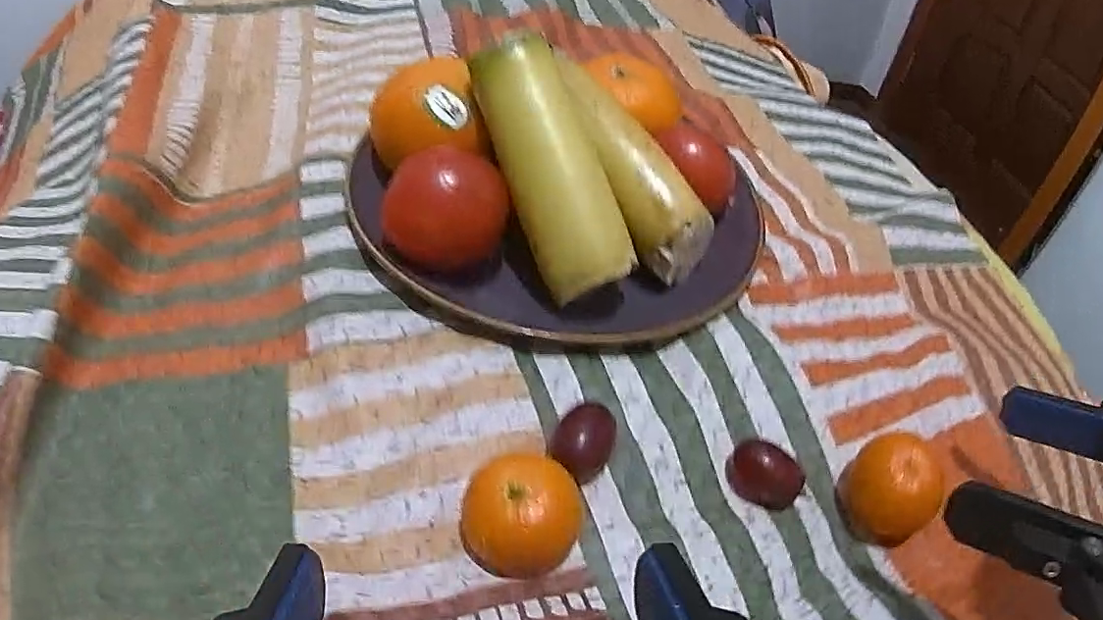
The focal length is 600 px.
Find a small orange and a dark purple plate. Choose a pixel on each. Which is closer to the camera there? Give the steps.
Small orange: pixel (521, 509), depth: about 15.9 cm
Dark purple plate: pixel (505, 296), depth: about 22.7 cm
Comparison: 15.9 < 22.7
Closer: small orange
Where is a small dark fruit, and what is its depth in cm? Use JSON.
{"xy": [761, 469], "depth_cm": 18.1}
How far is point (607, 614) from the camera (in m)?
0.16
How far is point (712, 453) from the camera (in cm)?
19.6
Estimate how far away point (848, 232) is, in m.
0.27
